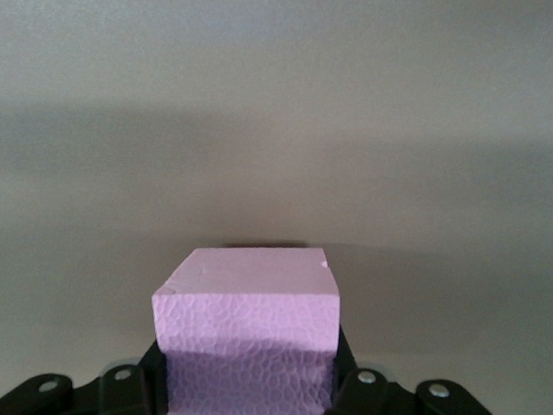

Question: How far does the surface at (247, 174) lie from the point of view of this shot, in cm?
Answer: 18.0 centimetres.

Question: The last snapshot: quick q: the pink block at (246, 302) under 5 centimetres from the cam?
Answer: No.

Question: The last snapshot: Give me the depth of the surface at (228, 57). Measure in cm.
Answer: 16.1 centimetres.

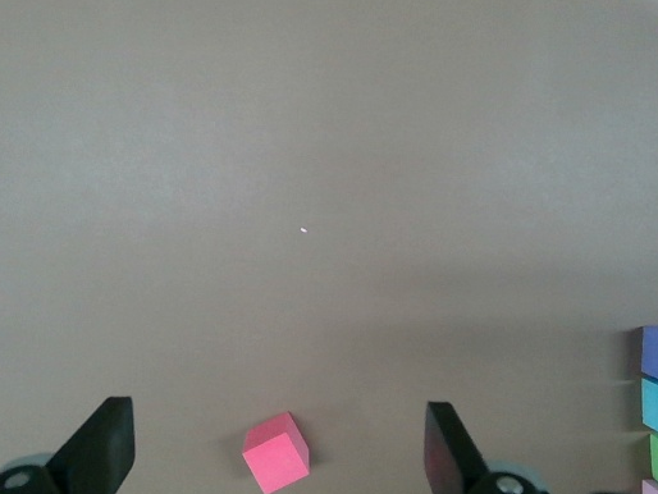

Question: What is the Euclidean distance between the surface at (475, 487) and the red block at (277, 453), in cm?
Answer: 52.2 centimetres.

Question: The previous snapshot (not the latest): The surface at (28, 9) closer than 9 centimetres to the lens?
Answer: No.

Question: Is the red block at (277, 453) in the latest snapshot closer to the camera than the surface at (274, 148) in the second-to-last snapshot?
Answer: No.

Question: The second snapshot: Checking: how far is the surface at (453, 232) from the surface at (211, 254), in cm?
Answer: 30.9 centimetres.

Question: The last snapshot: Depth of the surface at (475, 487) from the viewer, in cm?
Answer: 11.1 centimetres.

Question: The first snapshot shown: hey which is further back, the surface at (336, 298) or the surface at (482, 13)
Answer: The surface at (482, 13).

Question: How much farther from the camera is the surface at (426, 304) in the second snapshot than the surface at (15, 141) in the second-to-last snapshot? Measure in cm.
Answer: 46.4 centimetres.

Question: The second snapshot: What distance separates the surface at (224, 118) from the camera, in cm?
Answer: 61.3 centimetres.

